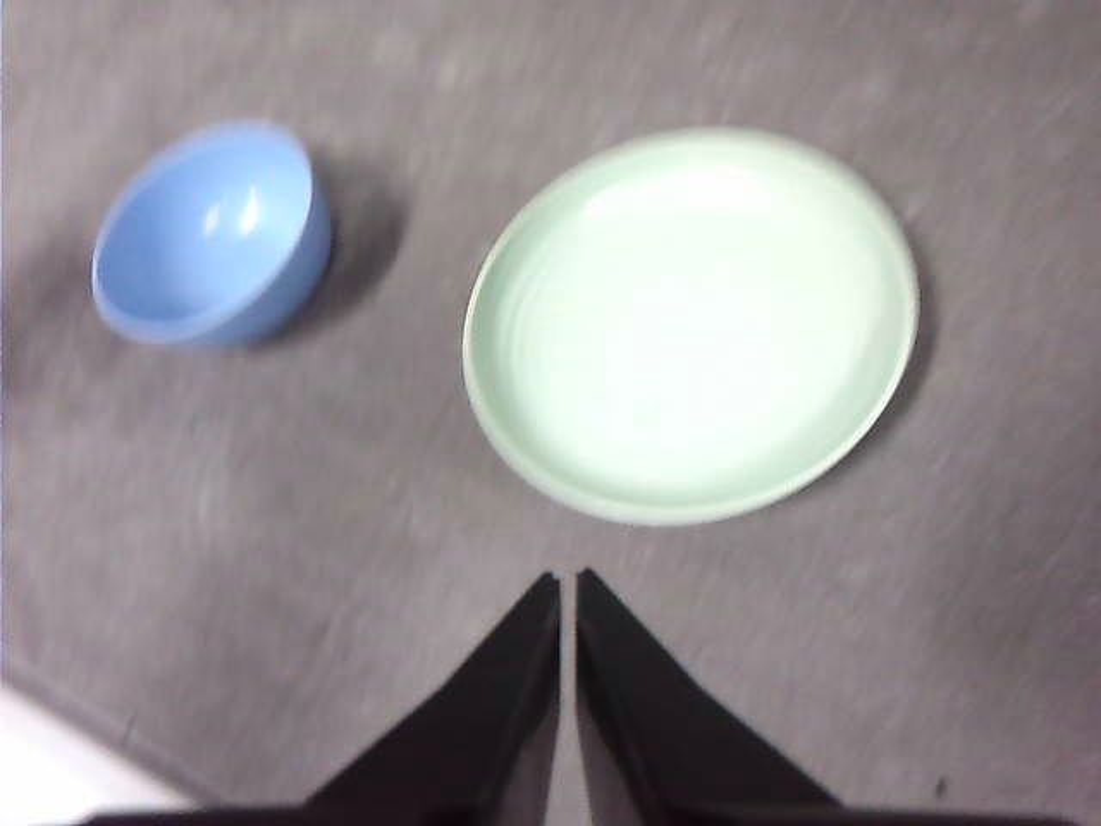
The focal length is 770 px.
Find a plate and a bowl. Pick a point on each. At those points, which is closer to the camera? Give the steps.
Plate: pixel (690, 322), depth ≈ 37.1 cm
Bowl: pixel (210, 236), depth ≈ 46.6 cm
Comparison: 37.1 < 46.6
Closer to the camera: plate
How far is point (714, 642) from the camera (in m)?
0.310
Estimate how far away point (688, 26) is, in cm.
45.5
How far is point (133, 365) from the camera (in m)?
0.462
